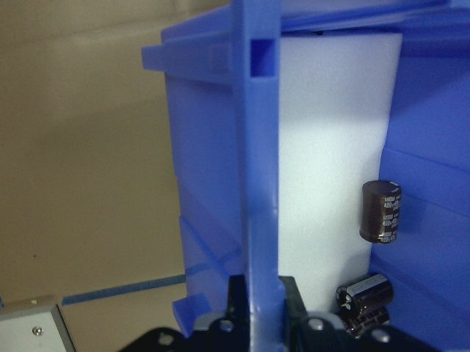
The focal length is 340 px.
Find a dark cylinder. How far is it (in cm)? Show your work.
Position in the image: (381, 211)
Edge pixels: (378, 243), (382, 181)
Apparent size = √((382 - 378)² + (243 - 181)²) = 62 px
Physical size ≈ 4.8 cm
Depth = focal length · physical size / apparent size = 340 · 4.8 / 62 = 26.3 cm
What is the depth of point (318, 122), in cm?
23.0
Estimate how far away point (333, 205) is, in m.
0.259
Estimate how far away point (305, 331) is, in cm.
11.1
